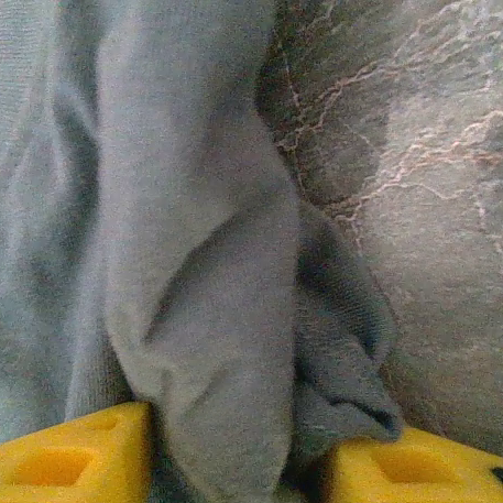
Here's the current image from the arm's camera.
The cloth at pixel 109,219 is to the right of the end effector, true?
nope
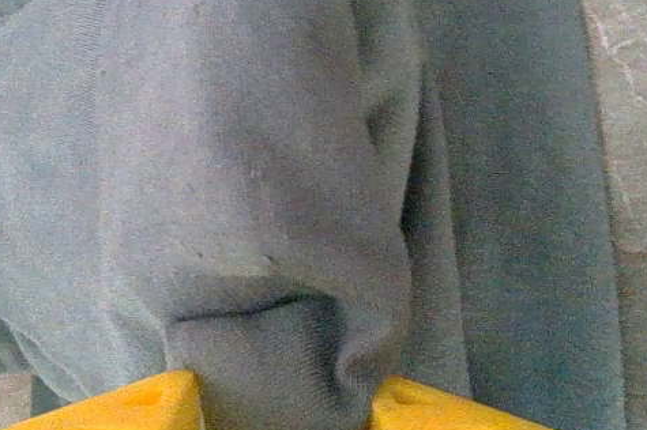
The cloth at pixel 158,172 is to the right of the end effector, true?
nope
